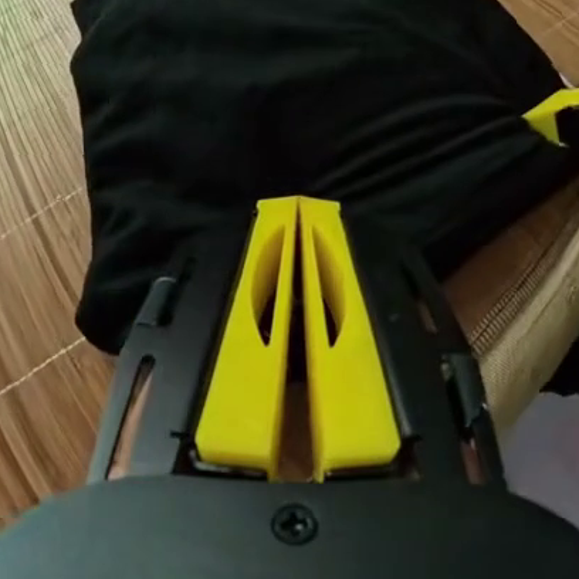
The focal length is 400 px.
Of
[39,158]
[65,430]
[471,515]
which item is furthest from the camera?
[39,158]

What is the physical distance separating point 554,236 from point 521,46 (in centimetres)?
14.8

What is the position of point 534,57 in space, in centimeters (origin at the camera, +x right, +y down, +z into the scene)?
(18.7, -16.6, 23.3)

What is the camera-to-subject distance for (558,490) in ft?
2.452

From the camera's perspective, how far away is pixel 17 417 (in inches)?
6.74

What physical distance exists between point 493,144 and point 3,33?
1.269 ft

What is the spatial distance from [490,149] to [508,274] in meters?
0.073

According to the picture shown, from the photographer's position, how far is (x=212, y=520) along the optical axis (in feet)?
0.174

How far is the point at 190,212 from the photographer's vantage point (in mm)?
185

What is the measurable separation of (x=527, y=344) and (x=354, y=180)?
13.8 cm

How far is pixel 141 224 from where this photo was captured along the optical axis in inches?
6.99

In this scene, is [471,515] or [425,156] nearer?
[471,515]

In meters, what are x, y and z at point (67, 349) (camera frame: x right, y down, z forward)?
(-0.110, 0.034, 0.184)

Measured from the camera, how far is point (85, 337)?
0.591ft

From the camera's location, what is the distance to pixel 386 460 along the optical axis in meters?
0.067

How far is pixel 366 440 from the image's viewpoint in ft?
0.227

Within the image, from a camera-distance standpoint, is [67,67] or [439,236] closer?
[439,236]

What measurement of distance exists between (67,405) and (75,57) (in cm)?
20.6

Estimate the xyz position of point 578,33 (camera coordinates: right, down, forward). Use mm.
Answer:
(309, -253, 296)

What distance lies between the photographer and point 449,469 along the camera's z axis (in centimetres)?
6.4

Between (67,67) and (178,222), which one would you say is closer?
(178,222)

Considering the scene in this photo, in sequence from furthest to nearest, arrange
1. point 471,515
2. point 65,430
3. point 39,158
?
point 39,158 → point 65,430 → point 471,515

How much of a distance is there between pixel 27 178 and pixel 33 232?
0.126ft
